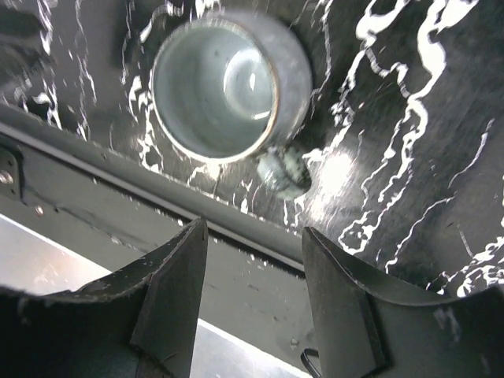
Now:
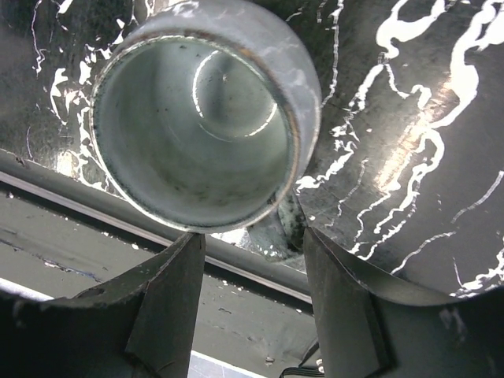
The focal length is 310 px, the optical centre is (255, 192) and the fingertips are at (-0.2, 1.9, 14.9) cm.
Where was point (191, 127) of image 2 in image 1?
[222, 113]
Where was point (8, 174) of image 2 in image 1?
[94, 166]
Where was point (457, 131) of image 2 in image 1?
[435, 99]
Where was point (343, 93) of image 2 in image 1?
[336, 77]
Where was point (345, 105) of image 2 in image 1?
[339, 87]
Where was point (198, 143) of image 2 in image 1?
[227, 124]
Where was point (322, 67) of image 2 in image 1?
[318, 58]
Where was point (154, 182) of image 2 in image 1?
[193, 139]
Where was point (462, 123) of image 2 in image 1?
[438, 92]
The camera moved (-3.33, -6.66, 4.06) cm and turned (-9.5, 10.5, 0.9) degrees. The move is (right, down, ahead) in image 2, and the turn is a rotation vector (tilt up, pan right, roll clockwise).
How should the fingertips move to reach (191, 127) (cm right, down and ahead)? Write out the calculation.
In image 1: (222, 113)
Lens distortion: small
Without the rotation = (222, 113) rotated by (9.5, -10.5, -0.9) degrees = (157, 52)
Disparity in y = 52 - 127 = -75 px
Pixels from centre = 52 - 192 = -140 px
Depth = (focal length * move down - pixels from centre * move ahead) / disparity = (310 * (-6.66) - (-140) * 4.06) / (-75) = (-2064.6 - (-568.4)) / (-75) = -1496.2 / (-75) = 19.9 cm
Right of the camera = (x - centre x) * depth / focal length = (191 - 255) * 19.9 / 310 = -4.1 cm
Down from the camera = (y - centre y) * depth / focal length = (127 - 192) * 19.9 / 310 = -4.2 cm
From the fingertips = (right, down, depth) - fingertips = (-4.1, -4.2, 19.9) - (-0.2, 1.9, 14.9) = (-3.9, -6.1, 5.0) cm
Between the fingers? no
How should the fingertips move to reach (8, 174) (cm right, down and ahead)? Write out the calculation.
In image 1: (94, 166)
Lens distortion: small
Without the rotation = (94, 166) rotated by (9.5, -10.5, -0.9) degrees = (6, 109)
Disparity in y = 109 - 174 = -65 px
Pixels from centre = 109 - 192 = -83 px
Depth = (focal length * move down - pixels from centre * move ahead) / disparity = (310 * (-6.66) - (-83) * 4.06) / (-65) = (-2064.6 - (-336.98)) / (-65) = -1727.62 / (-65) = 26.6 cm
Right of the camera ≈ -21.6 cm
Down from the camera ≈ -1.6 cm
From the fingertips = (right, down, depth) - fingertips = (-21.6, -1.6, 26.6) - (-0.2, 1.9, 14.9) = (-21.4, -3.5, 11.7) cm
Between the fingers? no
